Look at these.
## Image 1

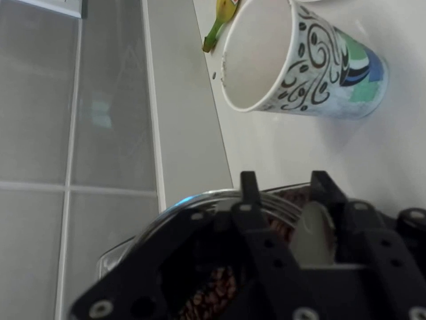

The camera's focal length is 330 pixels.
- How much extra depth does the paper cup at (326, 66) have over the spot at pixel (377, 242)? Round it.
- 12cm.
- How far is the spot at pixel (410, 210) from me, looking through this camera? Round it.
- 12cm.
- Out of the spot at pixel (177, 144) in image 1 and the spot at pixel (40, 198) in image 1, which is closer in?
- The spot at pixel (40, 198) in image 1.
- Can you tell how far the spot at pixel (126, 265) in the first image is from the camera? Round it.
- 9cm.
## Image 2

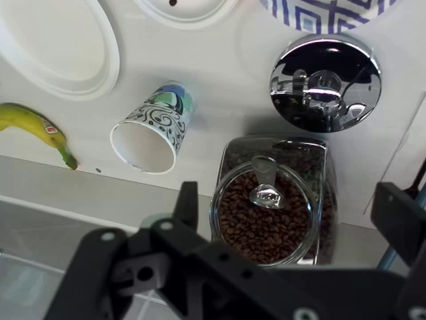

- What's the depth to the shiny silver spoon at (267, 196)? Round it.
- 39cm.
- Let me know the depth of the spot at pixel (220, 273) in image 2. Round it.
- 8cm.
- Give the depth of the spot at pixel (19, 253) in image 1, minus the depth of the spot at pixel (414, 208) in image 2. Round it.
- 18cm.
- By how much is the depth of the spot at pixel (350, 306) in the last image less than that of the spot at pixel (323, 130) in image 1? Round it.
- 23cm.
